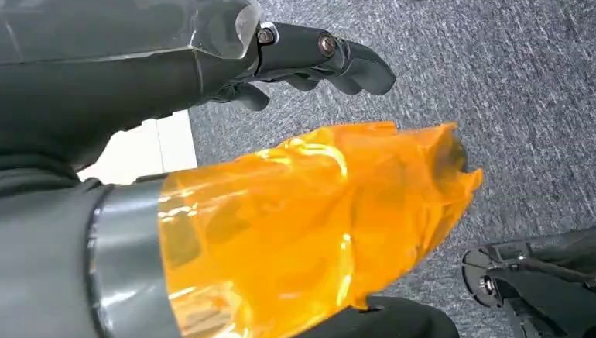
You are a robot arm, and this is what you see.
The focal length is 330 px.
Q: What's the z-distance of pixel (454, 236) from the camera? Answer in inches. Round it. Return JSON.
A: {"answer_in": 20}
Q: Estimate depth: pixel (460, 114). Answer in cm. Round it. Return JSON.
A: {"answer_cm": 50}
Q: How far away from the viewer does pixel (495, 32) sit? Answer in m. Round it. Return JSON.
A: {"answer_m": 0.47}
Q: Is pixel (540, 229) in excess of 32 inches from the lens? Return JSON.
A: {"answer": false}
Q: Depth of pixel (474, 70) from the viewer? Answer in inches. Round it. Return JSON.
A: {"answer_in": 19}
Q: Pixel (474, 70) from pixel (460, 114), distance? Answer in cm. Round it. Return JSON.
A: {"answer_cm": 7}
